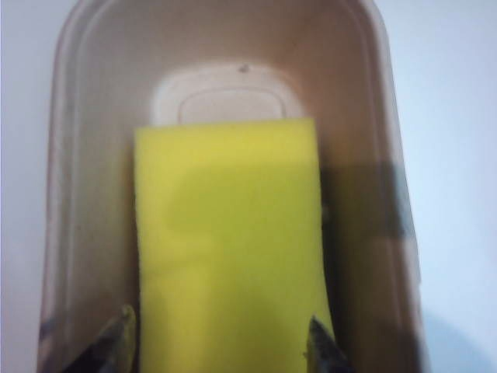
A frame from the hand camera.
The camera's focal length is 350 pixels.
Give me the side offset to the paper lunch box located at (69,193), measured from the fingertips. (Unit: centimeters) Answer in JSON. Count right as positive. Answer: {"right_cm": -5.1}
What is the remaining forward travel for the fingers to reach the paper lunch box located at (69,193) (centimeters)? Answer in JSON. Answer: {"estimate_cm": 3.3}
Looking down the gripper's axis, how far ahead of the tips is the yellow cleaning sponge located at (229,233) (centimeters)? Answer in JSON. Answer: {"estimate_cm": 3.1}
